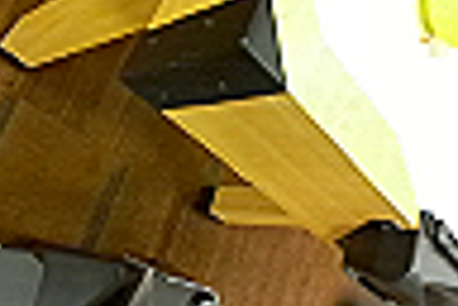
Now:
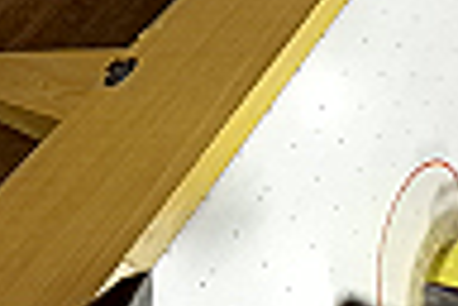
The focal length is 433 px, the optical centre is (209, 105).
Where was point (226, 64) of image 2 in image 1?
out of view
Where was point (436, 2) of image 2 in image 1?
out of view
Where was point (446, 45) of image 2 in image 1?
out of view
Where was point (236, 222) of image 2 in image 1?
out of view
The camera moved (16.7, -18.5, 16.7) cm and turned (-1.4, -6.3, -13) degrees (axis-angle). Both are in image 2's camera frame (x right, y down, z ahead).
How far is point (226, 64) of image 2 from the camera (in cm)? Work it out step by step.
In image 1: out of view, so can't triangulate
Depth by eye ≈ 19.8 cm
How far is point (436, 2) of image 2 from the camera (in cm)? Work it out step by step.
In image 1: out of view, so can't triangulate
Depth by eye ≈ 29.0 cm
